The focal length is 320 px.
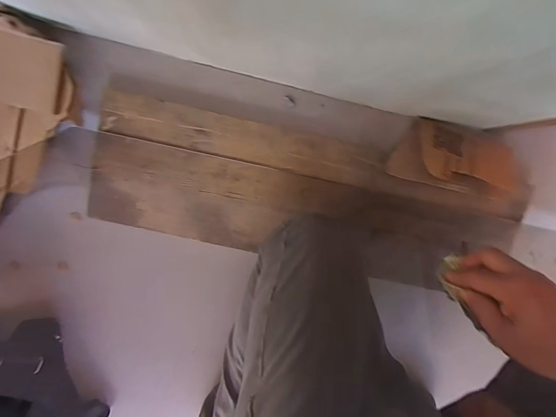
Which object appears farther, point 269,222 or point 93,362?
point 93,362

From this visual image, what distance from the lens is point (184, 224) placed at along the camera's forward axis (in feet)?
1.863

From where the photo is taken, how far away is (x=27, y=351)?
0.554 metres

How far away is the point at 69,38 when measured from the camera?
509 mm

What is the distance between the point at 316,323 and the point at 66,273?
53.7 cm

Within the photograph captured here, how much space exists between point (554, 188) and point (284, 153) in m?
0.485

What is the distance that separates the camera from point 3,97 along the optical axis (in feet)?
1.607

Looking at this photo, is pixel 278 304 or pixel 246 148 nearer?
pixel 278 304

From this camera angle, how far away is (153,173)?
55.2 cm

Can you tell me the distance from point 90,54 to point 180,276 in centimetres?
45.1

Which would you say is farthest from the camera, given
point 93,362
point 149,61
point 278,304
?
point 93,362

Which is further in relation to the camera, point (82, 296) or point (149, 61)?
point (82, 296)

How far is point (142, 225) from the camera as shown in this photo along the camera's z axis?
0.577 metres

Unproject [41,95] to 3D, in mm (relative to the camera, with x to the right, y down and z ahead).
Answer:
(-366, -175, 495)

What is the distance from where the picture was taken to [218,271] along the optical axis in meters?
0.732

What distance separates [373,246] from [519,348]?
0.307 meters

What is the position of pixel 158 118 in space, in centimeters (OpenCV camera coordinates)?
(-19.9, -15.0, 53.3)

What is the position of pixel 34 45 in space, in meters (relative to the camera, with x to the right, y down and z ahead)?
(-0.370, -0.247, 0.484)

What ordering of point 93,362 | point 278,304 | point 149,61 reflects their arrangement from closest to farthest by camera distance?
point 278,304
point 149,61
point 93,362

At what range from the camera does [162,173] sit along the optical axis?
21.72 inches

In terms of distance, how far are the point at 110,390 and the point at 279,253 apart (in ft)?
1.646

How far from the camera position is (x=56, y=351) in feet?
2.002

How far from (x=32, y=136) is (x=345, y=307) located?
58.8 centimetres
